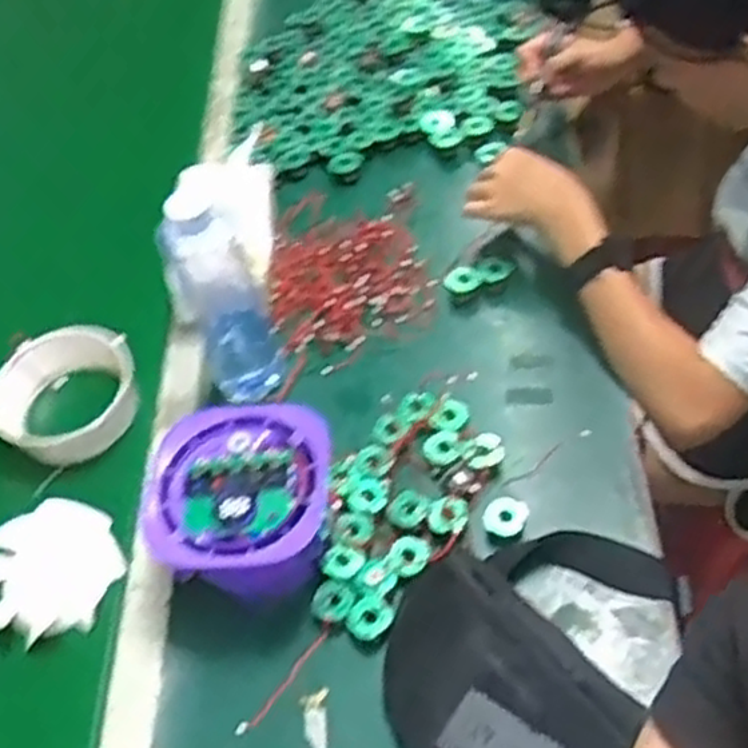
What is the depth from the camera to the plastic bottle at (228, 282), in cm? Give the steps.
Edges: (172, 192), (263, 399)
Actual size across the line of sight ≈ 19.7 cm
Size in the image = √((263 - 172)² + (399 - 192)²) = 226 px
Focal length ≈ 930 px
Depth = focal length × actual size / size in the image = 930 × 19.7 / 226 = 81.1 cm
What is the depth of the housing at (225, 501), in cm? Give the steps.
Edges: (241, 405), (241, 599)
Actual size across the line of sight ≈ 15.6 cm
Size in the image = 599 - 405 = 194 px
Depth = focal length × actual size / size in the image = 930 × 15.6 / 194 = 74.8 cm
